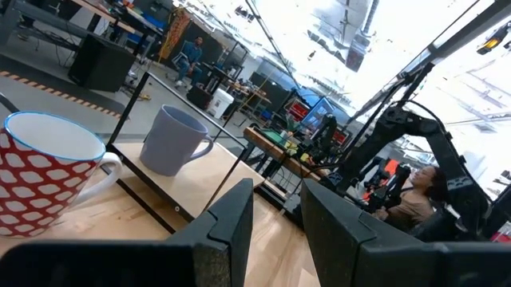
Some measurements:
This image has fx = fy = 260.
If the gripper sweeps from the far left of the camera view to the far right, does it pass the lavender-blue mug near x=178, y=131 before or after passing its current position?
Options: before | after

before

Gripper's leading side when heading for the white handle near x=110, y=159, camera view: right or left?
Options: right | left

left

